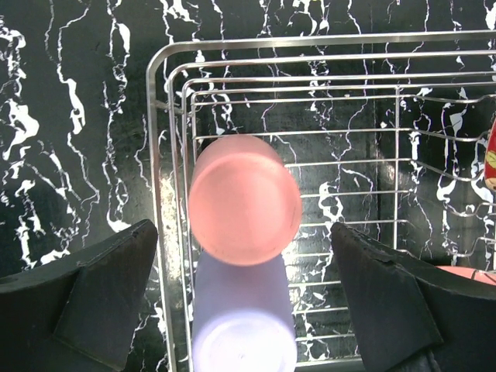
gripper proximity winner the salmon-pink cup near (245, 201) vs the dish rack near (377, 120): the salmon-pink cup
